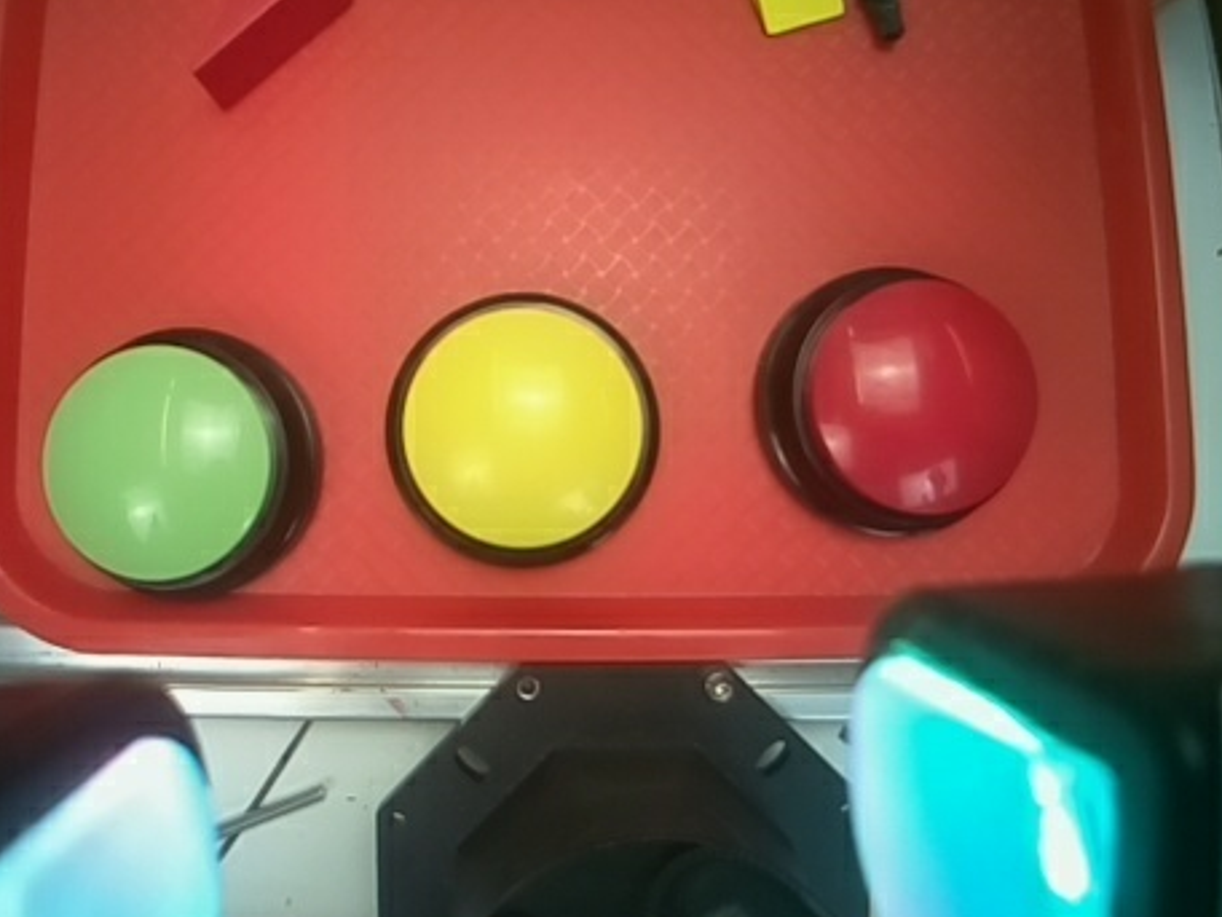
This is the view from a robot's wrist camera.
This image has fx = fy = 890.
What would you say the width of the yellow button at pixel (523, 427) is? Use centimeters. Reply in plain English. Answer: The width across the yellow button at pixel (523, 427) works out to 8.0 cm.
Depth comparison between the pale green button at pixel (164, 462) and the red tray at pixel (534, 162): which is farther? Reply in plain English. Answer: In terms of distance to the camera, between the pale green button at pixel (164, 462) and the red tray at pixel (534, 162) the larger belongs to the red tray.
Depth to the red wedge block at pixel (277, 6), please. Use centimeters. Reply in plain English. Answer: Looking through the camera, the red wedge block at pixel (277, 6) is about 27.8 cm away.
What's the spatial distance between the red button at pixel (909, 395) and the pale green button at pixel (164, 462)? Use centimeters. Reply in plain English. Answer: The distance of the red button at pixel (909, 395) from the pale green button at pixel (164, 462) is about 22.5 cm.
